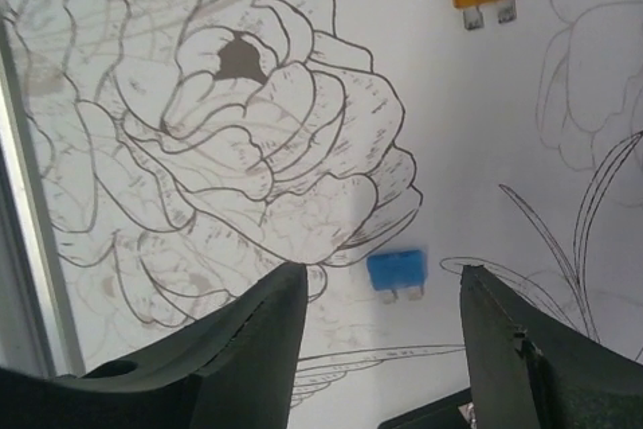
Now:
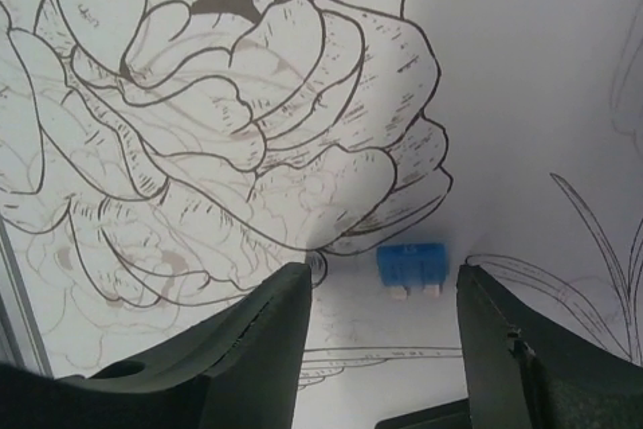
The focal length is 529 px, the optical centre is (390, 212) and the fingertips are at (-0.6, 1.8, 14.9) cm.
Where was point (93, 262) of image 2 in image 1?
[132, 289]
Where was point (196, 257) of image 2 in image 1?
[218, 277]
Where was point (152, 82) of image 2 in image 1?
[184, 134]
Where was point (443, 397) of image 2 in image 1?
[436, 393]
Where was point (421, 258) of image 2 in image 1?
[403, 264]
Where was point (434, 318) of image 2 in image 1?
[420, 317]
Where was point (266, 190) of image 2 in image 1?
[274, 215]
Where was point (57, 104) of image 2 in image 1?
[109, 156]
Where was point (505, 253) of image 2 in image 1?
[471, 255]
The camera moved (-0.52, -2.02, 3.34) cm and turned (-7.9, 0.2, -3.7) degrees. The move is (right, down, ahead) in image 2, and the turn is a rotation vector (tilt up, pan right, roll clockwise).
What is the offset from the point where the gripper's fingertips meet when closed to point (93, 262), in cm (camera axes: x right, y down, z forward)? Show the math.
Match in image 1: (132, 289)
Lens distortion: small
With the camera's turn undone = (132, 289) rotated by (7.9, -0.2, 3.7) degrees = (130, 199)
Disparity in y = 199 − 262 = -63 px
Pixels from centre = 199 − 212 = -13 px
Depth = (focal length × move down − pixels from centre × move ahead) / disparity = (529 × (-2.02) − (-13) × 3.34) / (-63) = (-1068.58 − (-43.42)) / (-63) = -1025.16 / (-63) = 16.3 cm
Right of the camera ≈ -9.3 cm
Down from the camera ≈ 1.6 cm
Offset = (right, down, depth) − fingertips = (-9.3, 1.6, 16.3) − (-0.6, 1.8, 14.9) = (-8.7, -0.2, 1.4) cm
If I closed now, would that point be between the fingertips? no
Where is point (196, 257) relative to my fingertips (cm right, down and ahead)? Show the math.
Match in image 1: (218, 277)
Lens distortion: small
With the camera's turn undone = (218, 277) rotated by (7.9, -0.2, 3.7) degrees = (216, 193)
Disparity in y = 193 − 257 = -64 px
Pixels from centre = 193 − 212 = -19 px
Depth = (focal length × move down − pixels from centre × move ahead) / disparity = (529 × (-2.02) − (-19) × 3.34) / (-64) = (-1068.58 − (-63.46)) / (-64) = -1005.12 / (-64) = 15.7 cm
Right of the camera = (x − centre x) × depth / focal length = (196 − 390) × 15.7 / 529 = -5.8 cm
Down from the camera = (y − centre y) × depth / focal length = (257 − 212) × 15.7 / 529 = 1.3 cm
Offset = (right, down, depth) − fingertips = (-5.8, 1.3, 15.7) − (-0.6, 1.8, 14.9) = (-5.2, -0.5, 0.8) cm
If I closed now, would that point be between the fingertips? no
